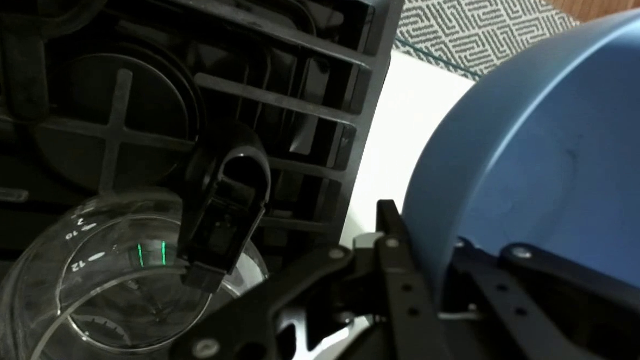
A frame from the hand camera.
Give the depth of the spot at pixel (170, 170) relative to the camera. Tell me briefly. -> 0.304 metres from the camera.
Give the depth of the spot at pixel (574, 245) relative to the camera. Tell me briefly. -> 0.212 metres from the camera.
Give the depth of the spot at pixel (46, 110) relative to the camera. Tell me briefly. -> 0.245 metres from the camera.
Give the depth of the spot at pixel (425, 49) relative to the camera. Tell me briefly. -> 1.432 metres from the camera.
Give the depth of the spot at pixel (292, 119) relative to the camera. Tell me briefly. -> 0.362 metres from the camera.
